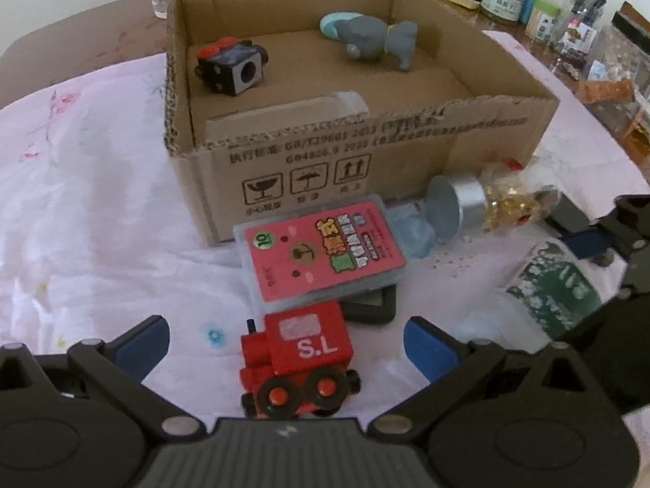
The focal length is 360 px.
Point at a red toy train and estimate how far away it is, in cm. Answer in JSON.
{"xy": [295, 370], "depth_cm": 14.6}
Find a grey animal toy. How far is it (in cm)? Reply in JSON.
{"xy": [367, 37], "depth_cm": 27.3}
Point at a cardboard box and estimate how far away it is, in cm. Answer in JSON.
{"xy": [467, 108], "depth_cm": 17.0}
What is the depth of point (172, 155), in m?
0.148
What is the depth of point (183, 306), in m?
0.190
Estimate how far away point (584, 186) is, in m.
0.246
